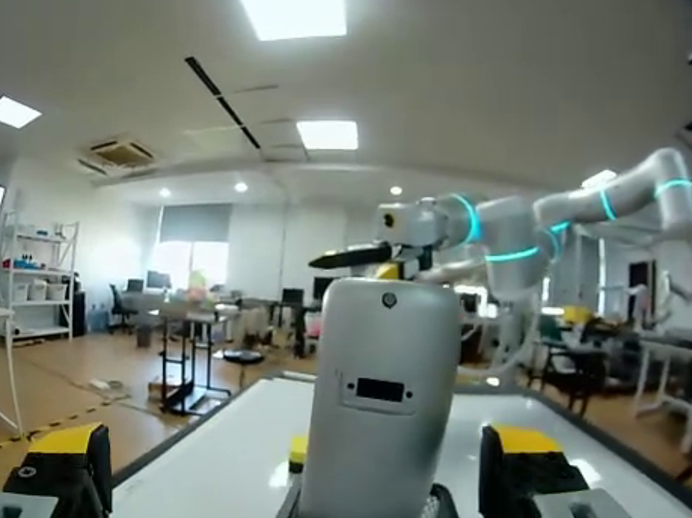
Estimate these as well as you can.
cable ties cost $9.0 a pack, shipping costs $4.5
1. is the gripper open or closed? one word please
open
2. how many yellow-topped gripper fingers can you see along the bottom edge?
two of them
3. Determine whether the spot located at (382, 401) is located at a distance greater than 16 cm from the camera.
no
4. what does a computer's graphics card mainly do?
renders images for the display
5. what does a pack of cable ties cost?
a pack of cable ties costs $9.0.
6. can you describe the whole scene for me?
it's a bright lab or workshop with a white table in front and a big rounded silver-grey device standing in the middle. a robot arm with glowing cyan rings reaches in from the right. behind it there are desks, monitors, a white shelving unit and a window.
